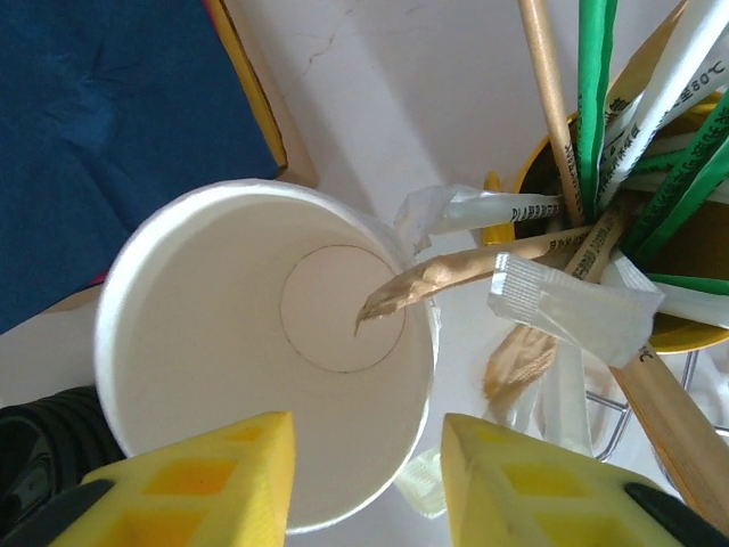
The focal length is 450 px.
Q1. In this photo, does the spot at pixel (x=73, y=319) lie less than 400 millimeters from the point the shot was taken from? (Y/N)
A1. Y

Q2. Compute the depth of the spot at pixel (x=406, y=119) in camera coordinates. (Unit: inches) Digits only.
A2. 10.8

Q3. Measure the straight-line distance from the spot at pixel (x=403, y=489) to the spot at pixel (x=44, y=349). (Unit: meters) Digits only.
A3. 0.271

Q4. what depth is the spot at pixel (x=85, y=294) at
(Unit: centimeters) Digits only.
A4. 29.1

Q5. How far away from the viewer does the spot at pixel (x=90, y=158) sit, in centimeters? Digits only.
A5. 23.2

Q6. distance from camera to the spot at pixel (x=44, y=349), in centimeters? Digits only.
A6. 32.1

